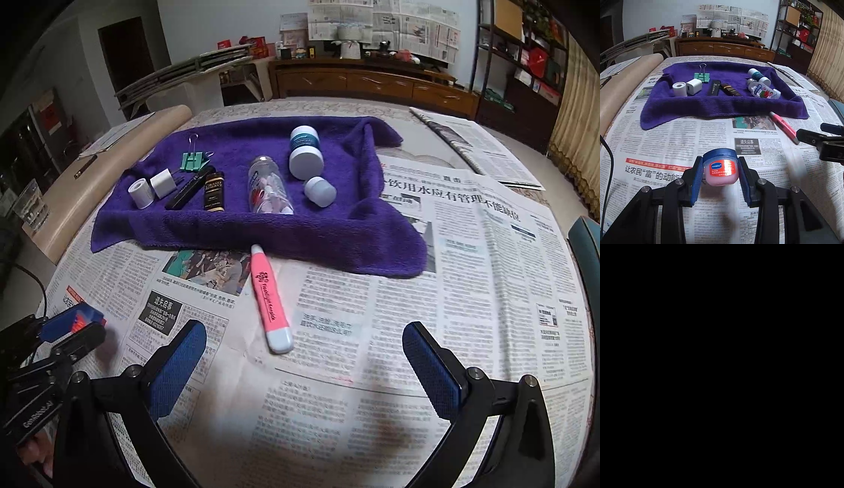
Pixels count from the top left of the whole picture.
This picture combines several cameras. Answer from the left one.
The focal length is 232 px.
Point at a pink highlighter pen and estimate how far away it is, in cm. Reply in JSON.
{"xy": [269, 297], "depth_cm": 15.4}
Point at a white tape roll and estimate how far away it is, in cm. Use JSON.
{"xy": [140, 194], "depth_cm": 23.3}
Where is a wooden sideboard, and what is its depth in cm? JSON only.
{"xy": [375, 83], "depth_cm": 143.4}
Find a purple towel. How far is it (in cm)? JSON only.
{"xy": [308, 233], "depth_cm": 16.1}
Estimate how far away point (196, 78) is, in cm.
96.1
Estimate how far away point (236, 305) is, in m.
0.164
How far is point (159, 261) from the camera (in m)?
0.195
